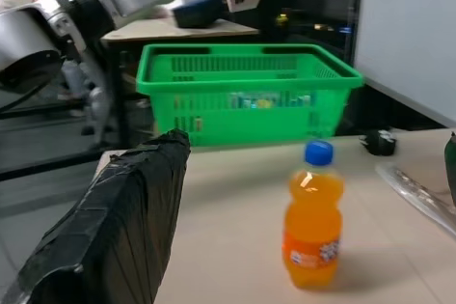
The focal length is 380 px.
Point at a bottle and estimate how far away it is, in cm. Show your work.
Position in the image: (312, 227)
Opposite edges: (308, 285), (319, 141)
Apparent size = √((319 - 308)² + (285 - 141)²) = 144 px
Actual size ≈ 14.7 cm
Depth = focal length × actual size / apparent size = 380 × 14.7 / 144 = 38.8 cm
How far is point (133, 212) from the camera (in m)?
0.066
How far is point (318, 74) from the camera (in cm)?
89.2
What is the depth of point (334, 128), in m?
0.753
